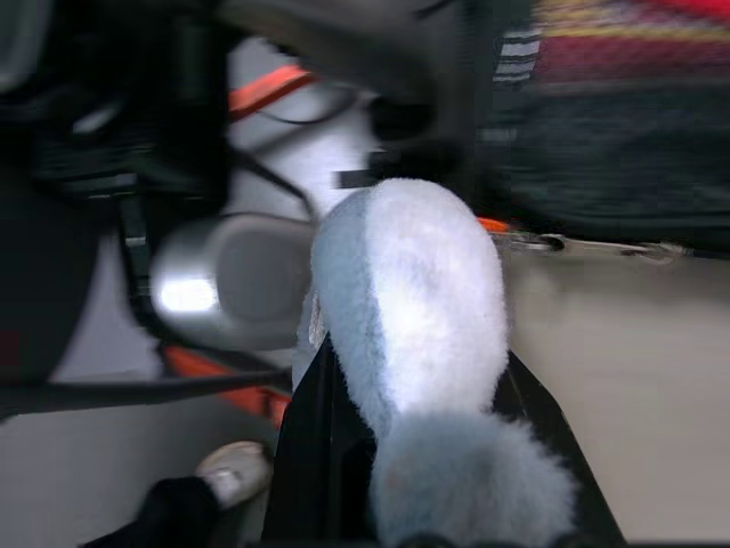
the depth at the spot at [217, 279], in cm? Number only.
24.5
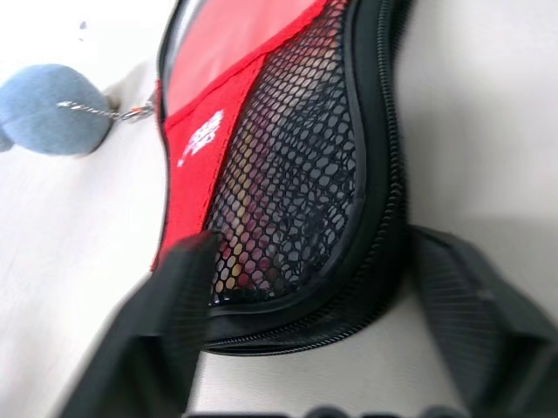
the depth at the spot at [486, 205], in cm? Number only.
9.5
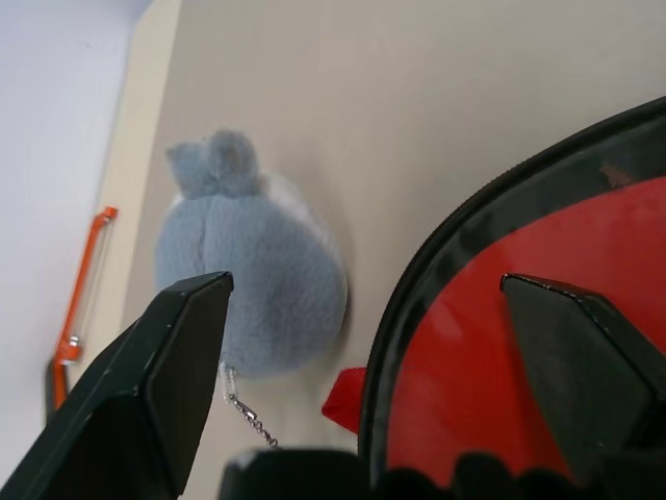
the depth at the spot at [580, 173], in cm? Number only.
10.6
